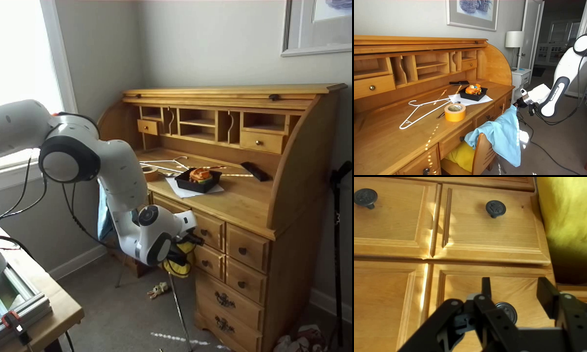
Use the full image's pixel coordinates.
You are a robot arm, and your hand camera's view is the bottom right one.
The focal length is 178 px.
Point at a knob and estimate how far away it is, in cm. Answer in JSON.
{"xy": [510, 310], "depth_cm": 20.3}
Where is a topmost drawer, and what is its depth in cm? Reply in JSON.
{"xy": [465, 286], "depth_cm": 22.7}
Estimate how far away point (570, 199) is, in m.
0.239
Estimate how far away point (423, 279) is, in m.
0.230
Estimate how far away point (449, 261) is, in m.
0.254
